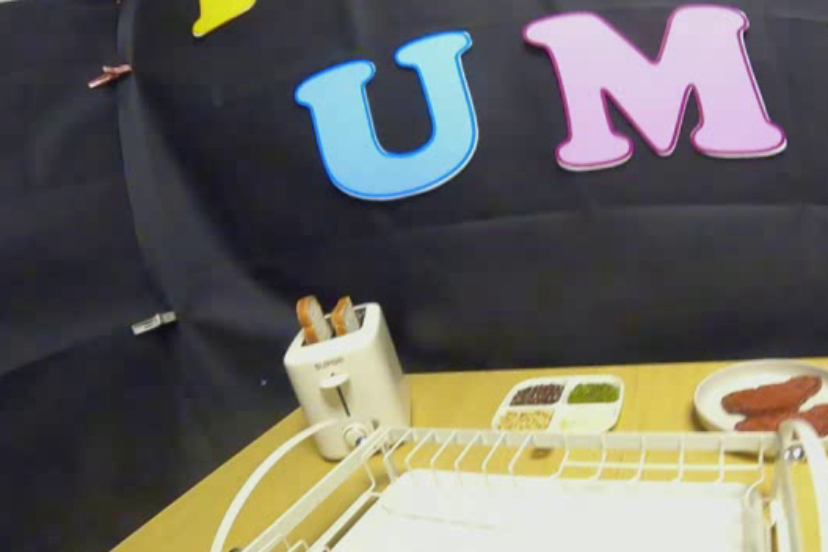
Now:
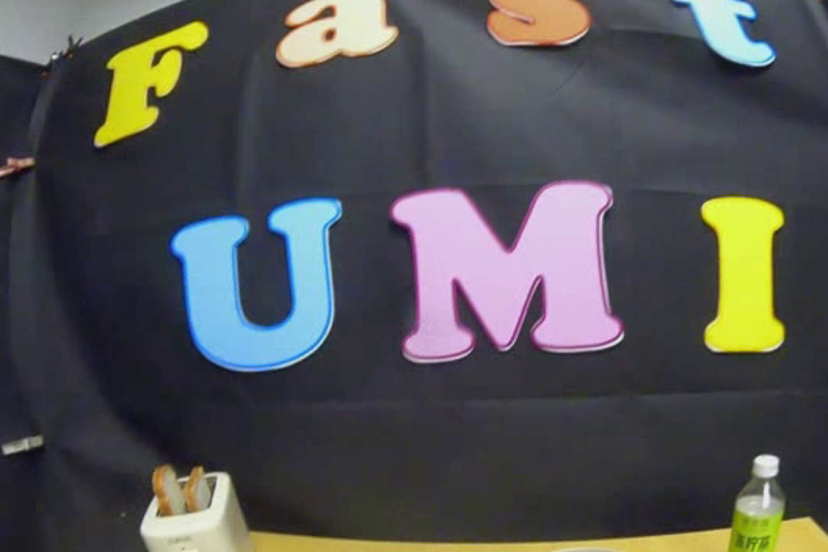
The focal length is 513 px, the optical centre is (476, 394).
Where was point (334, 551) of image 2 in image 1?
[495, 381]
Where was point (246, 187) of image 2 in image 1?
[366, 35]
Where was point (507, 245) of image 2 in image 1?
[651, 57]
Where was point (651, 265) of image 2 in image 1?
[796, 88]
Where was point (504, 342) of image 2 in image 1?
[663, 147]
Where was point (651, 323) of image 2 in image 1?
[809, 138]
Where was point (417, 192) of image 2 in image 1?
[548, 17]
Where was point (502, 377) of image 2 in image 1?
[661, 191]
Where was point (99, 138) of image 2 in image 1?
[197, 30]
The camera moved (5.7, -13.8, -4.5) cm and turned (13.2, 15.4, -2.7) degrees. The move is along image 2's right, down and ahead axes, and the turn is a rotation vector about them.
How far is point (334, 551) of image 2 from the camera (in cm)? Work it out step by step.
Same point in image 1: (495, 381)
Lens distortion: too large to triangulate
Estimated depth ~ 78.3 cm
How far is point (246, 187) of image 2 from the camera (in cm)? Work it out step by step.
Same point in image 1: (366, 35)
Lens distortion: too large to triangulate
Estimated depth ~ 74.4 cm
